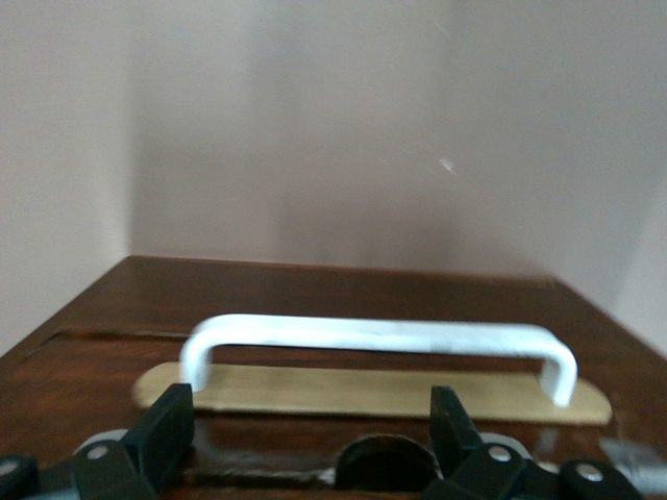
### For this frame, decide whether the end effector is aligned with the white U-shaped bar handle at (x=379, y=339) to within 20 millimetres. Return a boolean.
false

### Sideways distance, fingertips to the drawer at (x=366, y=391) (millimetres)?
Roughly 23 millimetres to the right.

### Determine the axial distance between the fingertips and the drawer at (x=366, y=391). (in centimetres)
Still 1.6 centimetres.

